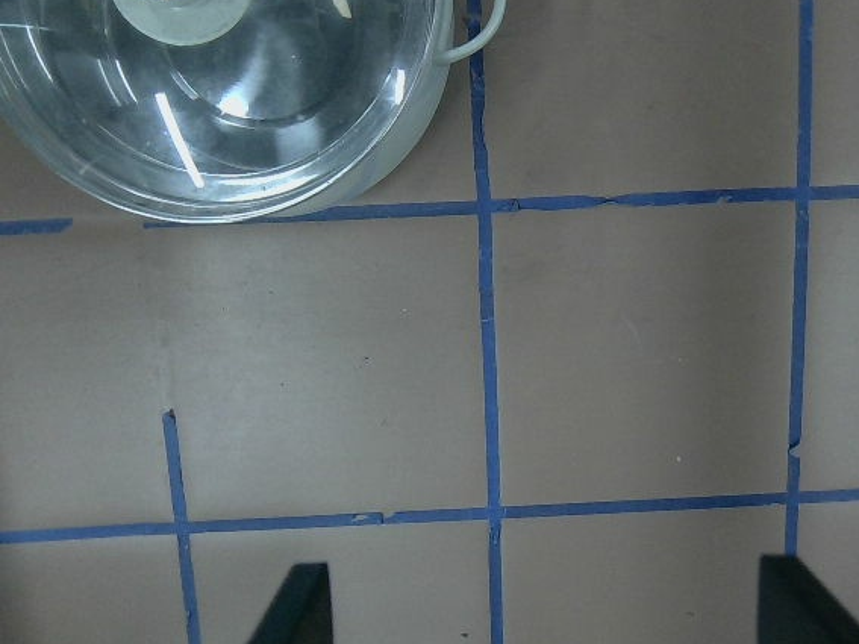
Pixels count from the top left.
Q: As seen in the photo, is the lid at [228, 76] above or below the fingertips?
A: above
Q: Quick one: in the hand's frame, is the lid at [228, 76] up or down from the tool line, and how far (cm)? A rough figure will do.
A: up 18 cm
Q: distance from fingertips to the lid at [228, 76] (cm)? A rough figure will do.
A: 39 cm
